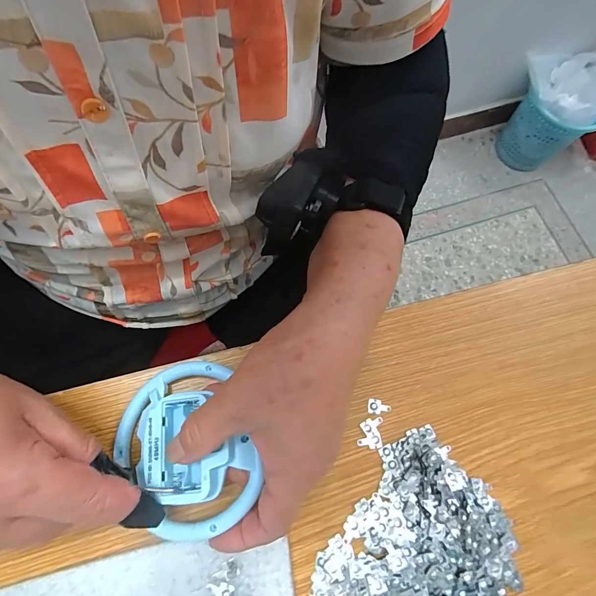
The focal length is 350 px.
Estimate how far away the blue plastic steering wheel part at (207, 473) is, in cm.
21.9
